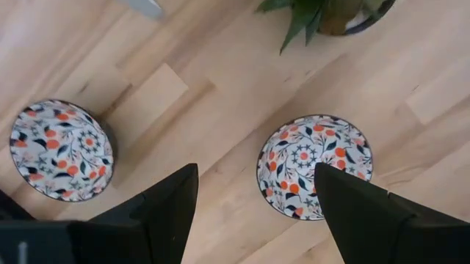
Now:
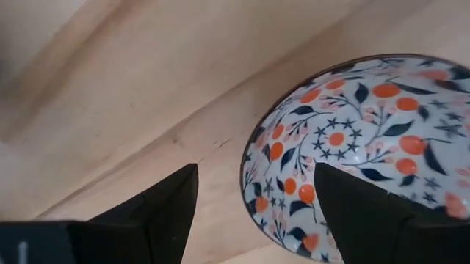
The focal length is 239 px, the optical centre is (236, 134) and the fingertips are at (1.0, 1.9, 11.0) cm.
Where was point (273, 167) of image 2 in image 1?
[272, 175]
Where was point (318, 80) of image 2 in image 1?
[282, 128]
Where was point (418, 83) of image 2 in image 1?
[327, 123]
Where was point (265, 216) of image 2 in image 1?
[272, 199]
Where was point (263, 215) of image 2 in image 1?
[271, 198]
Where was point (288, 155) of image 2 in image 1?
[279, 168]
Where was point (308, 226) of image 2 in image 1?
[297, 204]
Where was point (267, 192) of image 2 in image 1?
[271, 187]
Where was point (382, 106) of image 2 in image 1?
[321, 135]
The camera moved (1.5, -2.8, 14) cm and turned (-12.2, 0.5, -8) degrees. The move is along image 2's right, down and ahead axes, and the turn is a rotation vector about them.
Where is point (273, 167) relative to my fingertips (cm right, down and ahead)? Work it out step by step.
Same point in image 1: (272, 175)
Lens distortion: small
Corrected for the turn = (272, 175) rotated by (12.2, -0.5, 8) degrees = (267, 128)
Parallax in y = 128 - 167 = -39 px
Pixels from centre = 128 - 134 = -6 px
Depth = (focal length × move down - pixels from centre × move ahead) / parallax = (239 × (-2.8) - (-6) × 14) / (-39) = (-669.2 - (-84)) / (-39) = -585.2 / (-39) = 15.0 cm
Right of the camera = (x - centre x) × depth / focal length = (273 - 236) × 15.0 / 239 = 2.3 cm
Down from the camera = (y - centre y) × depth / focal length = (167 - 134) × 15.0 / 239 = 2.1 cm
Offset = (right, down, depth) - fingertips = (2.3, 2.1, 15.0) - (1.0, 1.9, 11.0) = (1.3, 0.2, 4.0) cm
Between the fingers? no
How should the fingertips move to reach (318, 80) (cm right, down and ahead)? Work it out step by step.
Same point in image 1: (282, 128)
Lens distortion: small
Corrected for the turn = (282, 128) rotated by (12.2, -0.5, 8) degrees = (285, 83)
Parallax in x = 285 - 318 = -33 px
Pixels from centre = 285 - 236 = 49 px
Depth = (focal length × move right - pixels from centre × move ahead) / parallax = (239 × 1.5 - 49 × 14) / (-33) = (358.5 - 686) / (-33) = -327.5 / (-33) = 9.9 cm
Right of the camera = (x - centre x) × depth / focal length = (318 - 236) × 9.9 / 239 = 3.4 cm
Down from the camera = (y - centre y) × depth / focal length = (80 - 134) × 9.9 / 239 = -2.2 cm
Offset = (right, down, depth) - fingertips = (3.4, -2.2, 9.9) - (1.0, 1.9, 11.0) = (2.4, -4.1, -1.1) cm
Between the fingers? no
